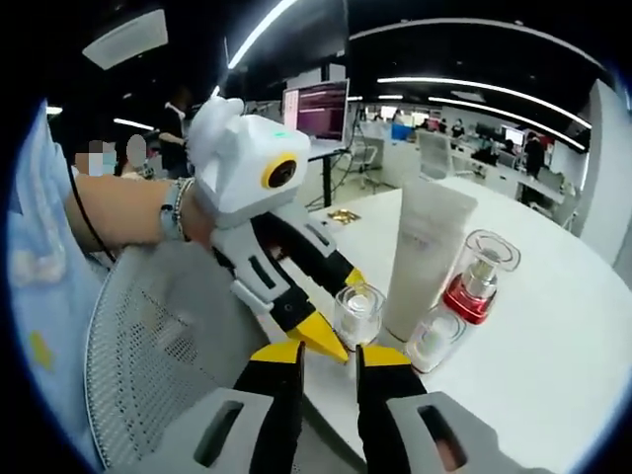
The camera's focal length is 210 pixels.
> Quick one: depth of the tube near 430,247? Roughly is fine.
137 millimetres
> Does the point at 395,226 appear deeper in the image than the monitor near 316,107? Answer yes or no.
no
> Check whether the point at 254,148 lies at a greater depth than the point at 467,373. Answer yes or no.
no
> Tell me the distance from the viewpoint to the point at 497,253. Roughly is fine.
96 millimetres
> Which is the more faraway one, the point at 432,266 or the point at 392,263?
the point at 392,263
> If you stretched a string from the monitor near 316,107 straight to the tube near 430,247, how long would it be? Roughly is fine.
715 millimetres
> Straight-line distance, the point at 435,339 to the point at 392,263? Roughly is fine.
251 millimetres
